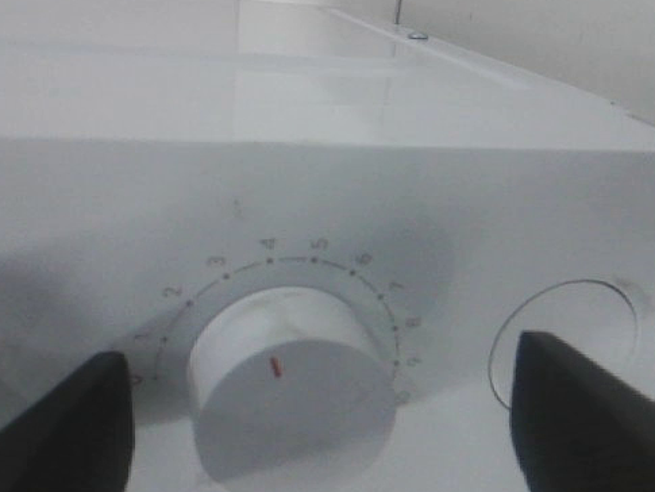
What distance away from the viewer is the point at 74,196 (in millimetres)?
111

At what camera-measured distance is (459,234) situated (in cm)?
13.2

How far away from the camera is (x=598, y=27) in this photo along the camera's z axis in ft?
0.687

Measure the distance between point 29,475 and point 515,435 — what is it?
7.5 cm

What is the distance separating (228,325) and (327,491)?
3.6 cm

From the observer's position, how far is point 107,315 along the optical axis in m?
0.121

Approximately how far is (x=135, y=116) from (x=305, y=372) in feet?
0.181

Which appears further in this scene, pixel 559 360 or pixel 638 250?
pixel 638 250

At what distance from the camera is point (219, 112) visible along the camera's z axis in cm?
13.1

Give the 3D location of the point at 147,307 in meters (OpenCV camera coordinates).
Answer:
(-0.032, 0.011, 0.122)

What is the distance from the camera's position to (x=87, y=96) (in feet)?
0.429

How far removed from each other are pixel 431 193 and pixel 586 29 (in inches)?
4.85

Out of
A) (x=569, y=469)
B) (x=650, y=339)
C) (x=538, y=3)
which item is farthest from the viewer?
(x=538, y=3)

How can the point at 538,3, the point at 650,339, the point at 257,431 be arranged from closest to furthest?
the point at 257,431 < the point at 650,339 < the point at 538,3

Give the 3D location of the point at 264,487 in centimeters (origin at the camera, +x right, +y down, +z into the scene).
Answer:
(-1.1, 4.3, 12.4)

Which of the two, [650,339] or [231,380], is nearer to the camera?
[231,380]

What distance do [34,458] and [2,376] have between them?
3.5 centimetres

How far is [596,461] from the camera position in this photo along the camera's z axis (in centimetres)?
9.0

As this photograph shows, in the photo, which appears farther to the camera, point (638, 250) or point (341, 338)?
point (638, 250)

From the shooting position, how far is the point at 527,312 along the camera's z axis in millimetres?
143

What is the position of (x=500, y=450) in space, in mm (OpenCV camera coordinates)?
(39, 46, 156)

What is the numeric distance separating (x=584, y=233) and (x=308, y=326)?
6.1 centimetres

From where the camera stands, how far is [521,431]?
112 millimetres
